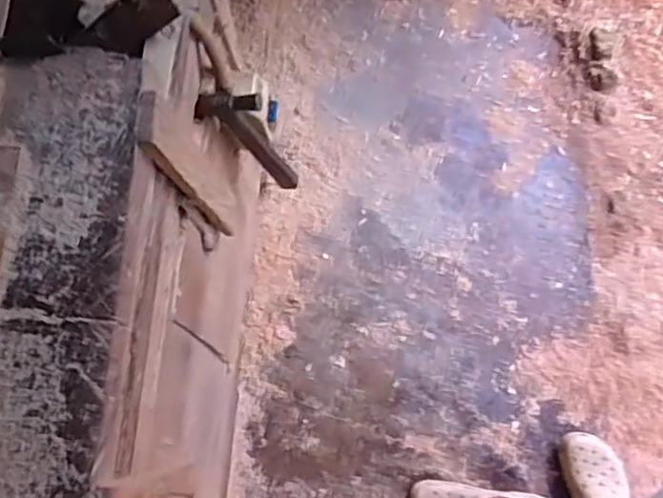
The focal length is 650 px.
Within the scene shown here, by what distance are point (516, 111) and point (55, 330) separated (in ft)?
4.26

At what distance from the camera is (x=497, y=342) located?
147.0 centimetres

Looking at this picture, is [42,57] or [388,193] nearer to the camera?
[42,57]

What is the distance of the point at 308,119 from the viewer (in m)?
1.60

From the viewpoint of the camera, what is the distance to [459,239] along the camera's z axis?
60.48 inches

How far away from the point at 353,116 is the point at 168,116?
2.980 ft

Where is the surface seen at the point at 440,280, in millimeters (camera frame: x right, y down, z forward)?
(248, 72, 1509)

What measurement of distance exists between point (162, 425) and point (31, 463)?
0.703ft

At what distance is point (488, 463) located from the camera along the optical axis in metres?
1.41

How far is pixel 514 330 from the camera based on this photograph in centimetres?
148.0

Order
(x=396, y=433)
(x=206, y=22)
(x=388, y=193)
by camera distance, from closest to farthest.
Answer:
(x=206, y=22)
(x=396, y=433)
(x=388, y=193)

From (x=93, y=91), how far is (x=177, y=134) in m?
0.11

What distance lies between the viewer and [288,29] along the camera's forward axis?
1.68 metres

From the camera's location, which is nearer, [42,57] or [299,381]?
[42,57]

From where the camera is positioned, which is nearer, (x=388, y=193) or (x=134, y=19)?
(x=134, y=19)

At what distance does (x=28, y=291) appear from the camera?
0.69 m

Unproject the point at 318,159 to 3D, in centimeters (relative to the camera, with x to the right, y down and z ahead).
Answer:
(-3.5, -21.6, 157.6)

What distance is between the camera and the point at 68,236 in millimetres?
700

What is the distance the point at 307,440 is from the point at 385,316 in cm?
32.3

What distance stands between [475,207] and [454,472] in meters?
0.60

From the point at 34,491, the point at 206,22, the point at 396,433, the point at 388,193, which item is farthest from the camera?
the point at 388,193

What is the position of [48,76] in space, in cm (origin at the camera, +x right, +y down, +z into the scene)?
(-33.8, -20.5, 76.3)

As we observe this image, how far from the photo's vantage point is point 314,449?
55.26 inches
